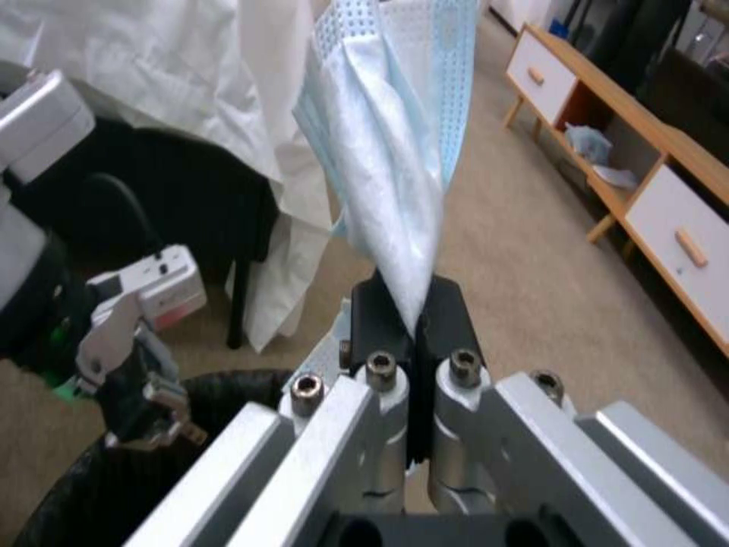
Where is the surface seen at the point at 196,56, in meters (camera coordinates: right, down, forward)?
(-0.192, -0.187, 0.416)

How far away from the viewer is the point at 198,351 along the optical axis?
0.694 meters

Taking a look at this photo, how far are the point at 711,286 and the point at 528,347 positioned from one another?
2.063ft

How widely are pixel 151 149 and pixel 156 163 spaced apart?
16mm

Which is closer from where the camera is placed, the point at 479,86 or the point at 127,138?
the point at 127,138

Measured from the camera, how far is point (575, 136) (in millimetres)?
1636

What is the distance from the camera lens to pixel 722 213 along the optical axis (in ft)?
3.739

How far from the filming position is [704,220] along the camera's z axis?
3.834 feet

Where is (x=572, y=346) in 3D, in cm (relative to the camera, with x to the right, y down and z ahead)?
(62.1, 15.8, 109.8)

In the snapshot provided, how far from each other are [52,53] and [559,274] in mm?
1393

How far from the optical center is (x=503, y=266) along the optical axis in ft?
4.014

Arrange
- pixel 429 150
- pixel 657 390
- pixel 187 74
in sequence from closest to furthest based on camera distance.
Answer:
pixel 429 150
pixel 187 74
pixel 657 390

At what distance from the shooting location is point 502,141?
6.187 ft

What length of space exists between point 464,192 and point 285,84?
1.081 metres

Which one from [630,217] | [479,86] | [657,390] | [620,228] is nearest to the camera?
[657,390]

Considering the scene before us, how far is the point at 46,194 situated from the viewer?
0.477 m

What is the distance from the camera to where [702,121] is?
4.791 feet

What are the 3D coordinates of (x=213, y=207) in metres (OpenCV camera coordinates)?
(-0.220, -0.074, 0.530)

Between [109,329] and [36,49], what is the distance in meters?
0.276

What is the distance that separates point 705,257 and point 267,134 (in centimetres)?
137.6

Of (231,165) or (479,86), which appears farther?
(479,86)

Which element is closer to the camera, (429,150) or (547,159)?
(429,150)

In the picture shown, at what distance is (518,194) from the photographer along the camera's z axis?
1.583 metres
